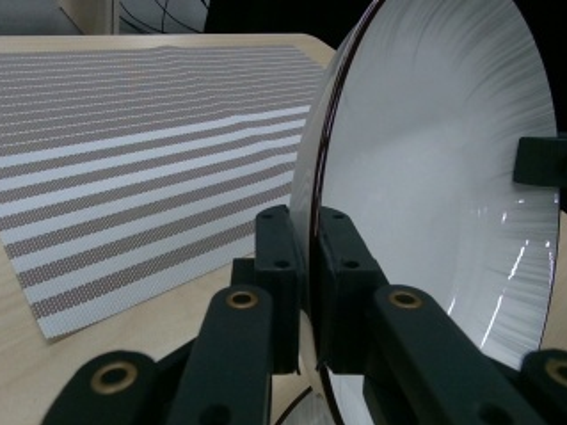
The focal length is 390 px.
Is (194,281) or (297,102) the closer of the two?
(194,281)

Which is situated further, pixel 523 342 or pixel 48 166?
pixel 48 166

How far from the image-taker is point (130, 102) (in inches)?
14.17

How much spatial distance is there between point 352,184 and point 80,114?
10.75 inches

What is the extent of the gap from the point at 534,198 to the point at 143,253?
0.746 ft

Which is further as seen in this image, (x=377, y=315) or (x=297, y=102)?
(x=297, y=102)

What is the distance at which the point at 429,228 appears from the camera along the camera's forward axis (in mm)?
186

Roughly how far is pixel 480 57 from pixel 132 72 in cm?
34.6

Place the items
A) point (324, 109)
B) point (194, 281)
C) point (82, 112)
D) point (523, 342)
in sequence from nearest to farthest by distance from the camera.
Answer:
point (324, 109) → point (523, 342) → point (194, 281) → point (82, 112)

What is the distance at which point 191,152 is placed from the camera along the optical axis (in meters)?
0.335

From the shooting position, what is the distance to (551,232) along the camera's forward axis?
0.663ft

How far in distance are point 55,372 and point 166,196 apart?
0.140 meters

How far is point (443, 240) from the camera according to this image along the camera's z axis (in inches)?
7.55

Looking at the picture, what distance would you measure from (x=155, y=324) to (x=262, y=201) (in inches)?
5.38

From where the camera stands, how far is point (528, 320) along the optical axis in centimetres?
19.7

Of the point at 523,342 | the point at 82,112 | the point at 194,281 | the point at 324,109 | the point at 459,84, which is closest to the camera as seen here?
the point at 324,109

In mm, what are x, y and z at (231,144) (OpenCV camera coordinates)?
(-49, -63, 362)

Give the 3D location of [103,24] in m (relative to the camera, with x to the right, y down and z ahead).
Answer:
(-0.745, -0.781, 1.566)

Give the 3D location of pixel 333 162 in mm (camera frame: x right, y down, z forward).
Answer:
(18, -18, 143)

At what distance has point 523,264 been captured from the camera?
202 mm

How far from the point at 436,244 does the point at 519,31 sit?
3.91 inches

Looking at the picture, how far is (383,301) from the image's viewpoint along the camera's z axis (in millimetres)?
71

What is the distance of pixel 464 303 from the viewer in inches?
7.83
